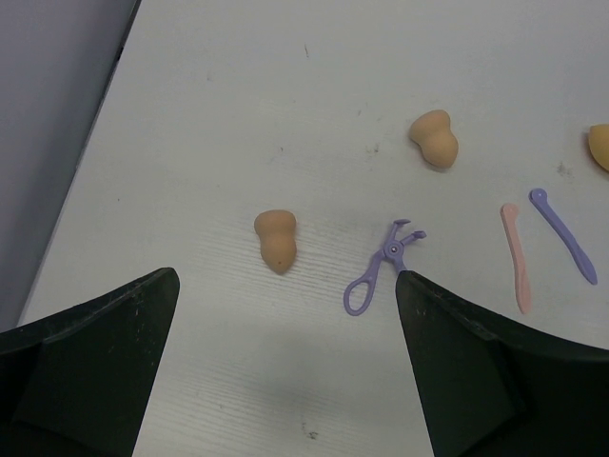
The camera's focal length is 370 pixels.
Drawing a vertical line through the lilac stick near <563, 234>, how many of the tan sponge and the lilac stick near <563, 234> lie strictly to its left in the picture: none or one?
one
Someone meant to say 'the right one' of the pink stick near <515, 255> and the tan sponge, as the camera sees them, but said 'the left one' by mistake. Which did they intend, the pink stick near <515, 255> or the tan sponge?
the pink stick
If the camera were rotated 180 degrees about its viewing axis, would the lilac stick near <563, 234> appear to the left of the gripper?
yes
